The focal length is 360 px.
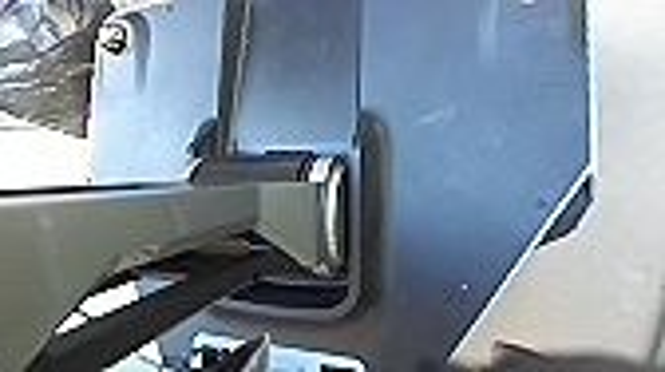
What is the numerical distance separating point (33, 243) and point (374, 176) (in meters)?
0.314

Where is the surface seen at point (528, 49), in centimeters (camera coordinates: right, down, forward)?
(20.3, -14.2, 36.8)

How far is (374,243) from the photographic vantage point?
1.258 feet

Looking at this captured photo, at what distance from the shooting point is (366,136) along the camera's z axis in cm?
39.8

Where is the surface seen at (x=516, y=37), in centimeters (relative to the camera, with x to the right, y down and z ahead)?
(19.3, -15.5, 37.1)

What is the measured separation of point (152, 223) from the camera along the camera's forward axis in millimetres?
155

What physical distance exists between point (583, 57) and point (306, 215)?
0.316m

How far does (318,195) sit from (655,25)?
62.6cm

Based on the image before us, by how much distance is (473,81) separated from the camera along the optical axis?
381 millimetres

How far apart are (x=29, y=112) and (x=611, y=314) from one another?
3.615ft

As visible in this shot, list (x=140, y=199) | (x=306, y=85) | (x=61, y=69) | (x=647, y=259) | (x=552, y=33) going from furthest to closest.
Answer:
1. (x=61, y=69)
2. (x=647, y=259)
3. (x=306, y=85)
4. (x=552, y=33)
5. (x=140, y=199)

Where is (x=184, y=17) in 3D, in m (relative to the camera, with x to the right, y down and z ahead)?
(-0.208, -0.238, 0.502)

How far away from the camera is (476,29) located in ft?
1.254

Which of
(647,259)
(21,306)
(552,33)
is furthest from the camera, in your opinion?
(647,259)

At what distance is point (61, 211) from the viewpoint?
0.119 meters

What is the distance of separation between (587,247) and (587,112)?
33.8 centimetres

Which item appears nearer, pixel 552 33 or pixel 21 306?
pixel 21 306

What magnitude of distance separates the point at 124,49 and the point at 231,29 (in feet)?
0.555

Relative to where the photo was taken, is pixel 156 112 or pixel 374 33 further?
pixel 156 112

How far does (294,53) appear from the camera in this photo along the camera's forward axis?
0.477m

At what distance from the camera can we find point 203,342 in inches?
18.26

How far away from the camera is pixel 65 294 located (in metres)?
0.124

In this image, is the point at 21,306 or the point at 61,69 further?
the point at 61,69
